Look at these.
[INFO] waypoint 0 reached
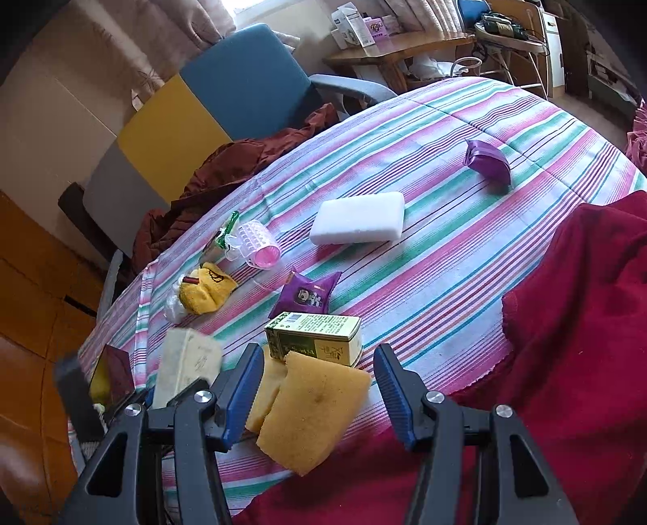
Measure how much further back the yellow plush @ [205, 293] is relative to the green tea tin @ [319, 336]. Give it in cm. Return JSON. {"value_cm": 11.1}
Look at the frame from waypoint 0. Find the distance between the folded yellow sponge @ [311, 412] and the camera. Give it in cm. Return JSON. {"value_cm": 14.0}
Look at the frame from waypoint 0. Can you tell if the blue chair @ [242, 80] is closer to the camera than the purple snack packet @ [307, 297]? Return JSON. {"value": false}
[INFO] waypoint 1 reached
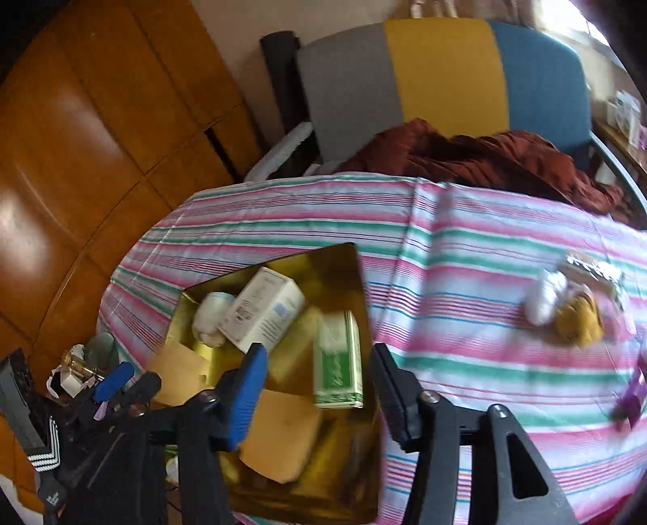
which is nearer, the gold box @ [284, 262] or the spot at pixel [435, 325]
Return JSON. {"value": "spot at pixel [435, 325]"}
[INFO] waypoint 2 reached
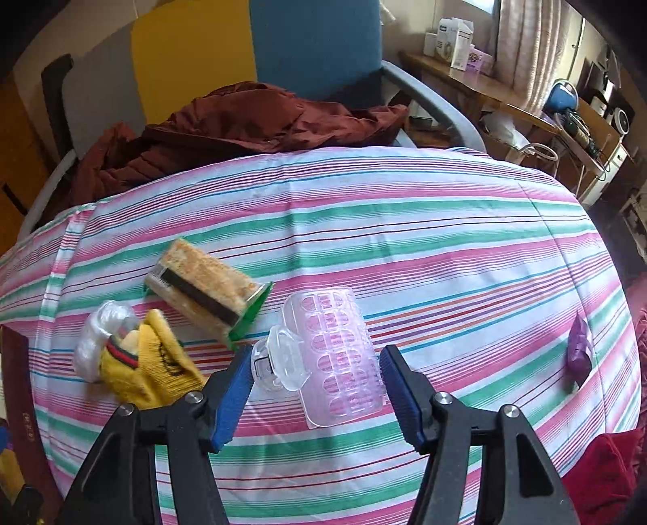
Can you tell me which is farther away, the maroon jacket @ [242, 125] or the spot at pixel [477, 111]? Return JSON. {"value": "spot at pixel [477, 111]"}
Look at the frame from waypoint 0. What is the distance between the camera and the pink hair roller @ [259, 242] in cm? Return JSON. {"value_cm": 27.7}
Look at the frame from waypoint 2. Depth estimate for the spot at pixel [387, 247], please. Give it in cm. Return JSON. {"value_cm": 20.4}
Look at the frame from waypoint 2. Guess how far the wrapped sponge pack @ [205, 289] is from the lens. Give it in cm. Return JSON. {"value_cm": 16.7}
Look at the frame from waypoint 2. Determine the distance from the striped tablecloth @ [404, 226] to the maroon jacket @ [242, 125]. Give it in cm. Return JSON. {"value_cm": 28.3}
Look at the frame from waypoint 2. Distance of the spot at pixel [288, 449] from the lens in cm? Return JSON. {"value_cm": 13.4}
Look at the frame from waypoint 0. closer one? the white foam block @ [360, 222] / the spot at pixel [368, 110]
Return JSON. {"value": "white foam block @ [360, 222]"}
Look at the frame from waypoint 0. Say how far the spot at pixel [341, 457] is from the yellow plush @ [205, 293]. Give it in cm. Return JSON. {"value_cm": 23.6}
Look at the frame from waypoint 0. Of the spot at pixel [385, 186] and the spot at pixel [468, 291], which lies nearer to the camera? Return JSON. {"value": "spot at pixel [468, 291]"}
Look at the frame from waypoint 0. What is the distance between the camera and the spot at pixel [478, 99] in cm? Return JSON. {"value_cm": 27.9}
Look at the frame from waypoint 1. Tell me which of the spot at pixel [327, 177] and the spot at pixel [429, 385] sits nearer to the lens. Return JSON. {"value": "spot at pixel [429, 385]"}
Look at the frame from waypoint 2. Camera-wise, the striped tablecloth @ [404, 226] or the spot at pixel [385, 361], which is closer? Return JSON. {"value": "spot at pixel [385, 361]"}
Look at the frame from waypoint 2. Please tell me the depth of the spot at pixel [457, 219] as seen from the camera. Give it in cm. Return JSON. {"value_cm": 21.9}
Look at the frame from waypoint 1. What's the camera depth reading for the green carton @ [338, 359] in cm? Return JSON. {"value_cm": 19.1}
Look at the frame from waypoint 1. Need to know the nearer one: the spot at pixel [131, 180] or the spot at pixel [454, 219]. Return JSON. {"value": "spot at pixel [454, 219]"}
